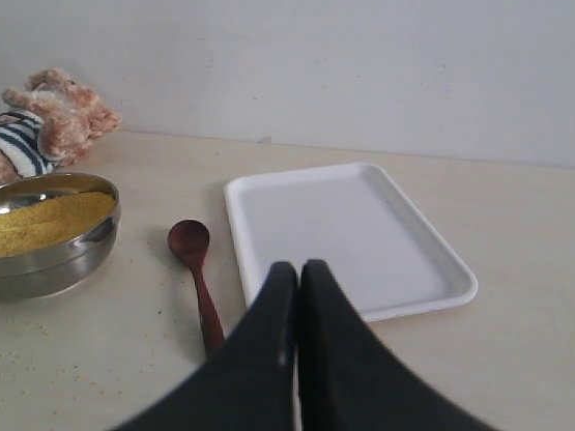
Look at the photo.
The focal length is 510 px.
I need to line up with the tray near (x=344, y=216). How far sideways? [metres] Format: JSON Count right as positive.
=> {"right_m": 0.05}
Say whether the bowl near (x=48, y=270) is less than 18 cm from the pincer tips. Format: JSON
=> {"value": false}
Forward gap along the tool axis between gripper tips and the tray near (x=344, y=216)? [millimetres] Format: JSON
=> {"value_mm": 401}
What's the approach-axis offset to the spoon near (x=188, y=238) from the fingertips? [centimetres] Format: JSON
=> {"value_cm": 34}
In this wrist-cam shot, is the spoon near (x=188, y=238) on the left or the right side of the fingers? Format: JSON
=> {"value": "left"}
